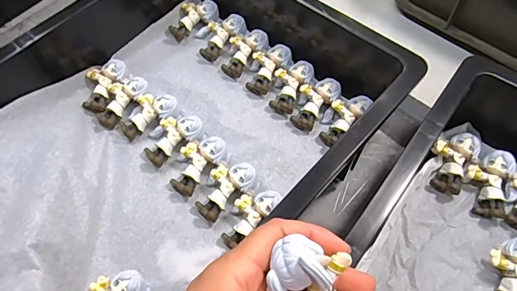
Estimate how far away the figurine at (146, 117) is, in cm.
42.3
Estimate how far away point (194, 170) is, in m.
0.38
